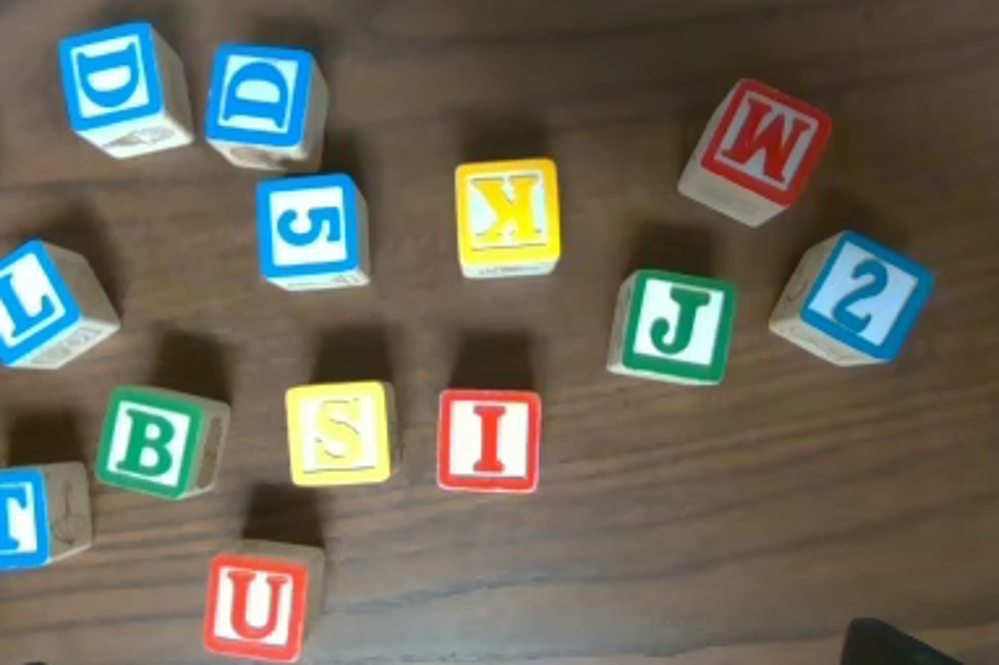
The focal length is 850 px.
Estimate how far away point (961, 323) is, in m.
0.27
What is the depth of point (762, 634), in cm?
27.7
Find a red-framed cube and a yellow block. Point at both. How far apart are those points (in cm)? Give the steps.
Red-framed cube: at (490, 420), depth ~ 25.3 cm
Yellow block: at (338, 412), depth ~ 25.7 cm
Difference across the image ~ 4.6 cm
Depth difference = 25.7 - 25.3 = 0.4 cm
Straight-line distance = sqrt(difference across the image**2 + depth difference**2) = sqrt(4.6**2 + 0.4**2) = 4.6 cm
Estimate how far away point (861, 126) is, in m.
0.27
